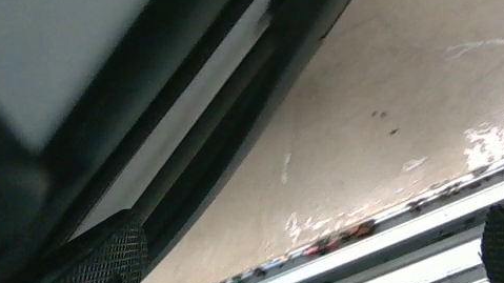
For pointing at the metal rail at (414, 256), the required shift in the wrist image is down.
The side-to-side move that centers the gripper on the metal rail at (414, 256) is 46 mm to the right.
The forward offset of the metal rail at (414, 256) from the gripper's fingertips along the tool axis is 61 mm.
